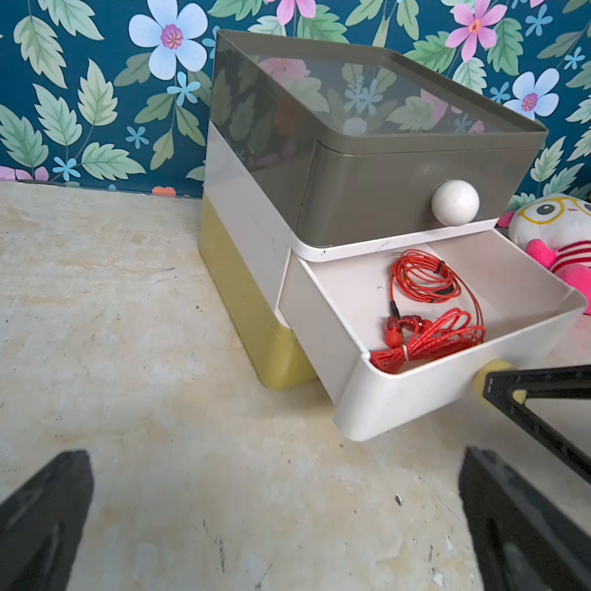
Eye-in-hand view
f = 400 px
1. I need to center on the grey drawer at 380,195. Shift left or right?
The grey drawer at 380,195? right.
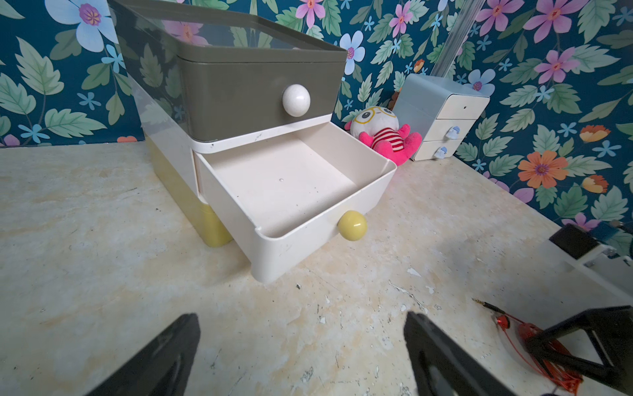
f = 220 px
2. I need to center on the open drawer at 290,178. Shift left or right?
The open drawer at 290,178? left.
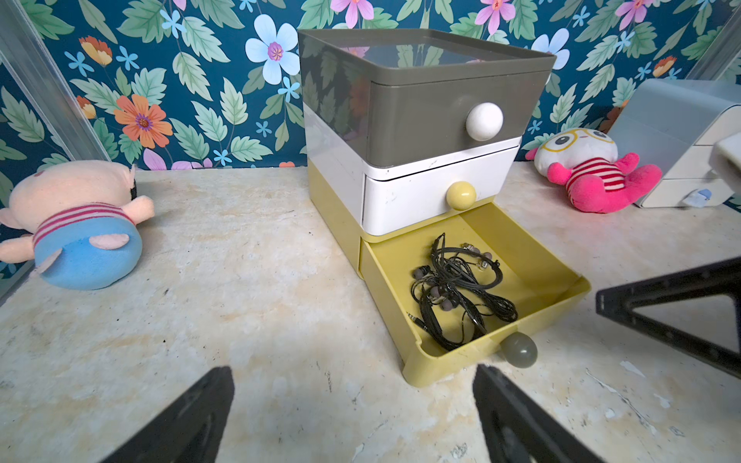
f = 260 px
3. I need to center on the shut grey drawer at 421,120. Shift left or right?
The shut grey drawer at 421,120? right.
